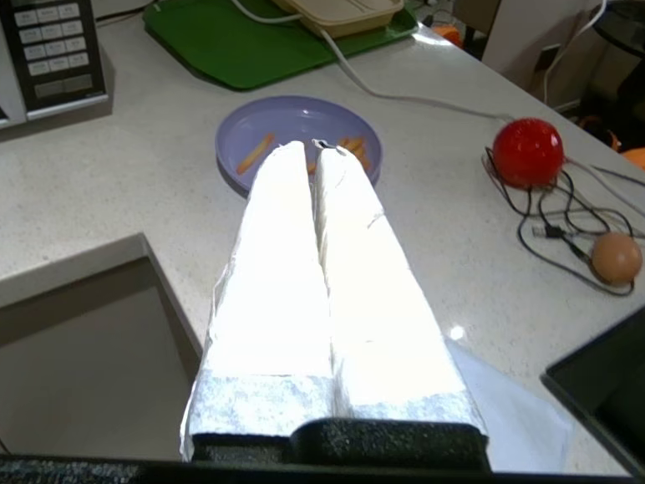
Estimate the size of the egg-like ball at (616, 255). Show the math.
Real size: about 5.5 cm
Edge pixels: (607, 285), (624, 234)
Size in pixels = sqrt((624 - 607)^2 + (285 - 234)^2) = 54 px
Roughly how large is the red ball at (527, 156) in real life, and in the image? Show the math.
Real size: about 8.7 cm
Edge pixels: (517, 119), (537, 188)
Size in pixels = sqrt((537 - 517)^2 + (188 - 119)^2) = 72 px
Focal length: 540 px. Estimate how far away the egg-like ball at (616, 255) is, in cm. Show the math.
Distance from the camera = focal length * real size / size in pixels = 540 * 5.5 / 54 = 55.0 cm
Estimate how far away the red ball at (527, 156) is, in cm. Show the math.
Distance from the camera = focal length * real size / size in pixels = 540 * 8.7 / 72 = 65.2 cm
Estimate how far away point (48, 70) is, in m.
0.606
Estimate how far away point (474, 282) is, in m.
0.571
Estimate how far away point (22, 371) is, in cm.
60.0
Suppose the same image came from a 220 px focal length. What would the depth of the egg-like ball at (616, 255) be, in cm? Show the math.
Distance from the camera = focal length * real size / size in pixels = 220 * 5.5 / 54 = 22.4 cm
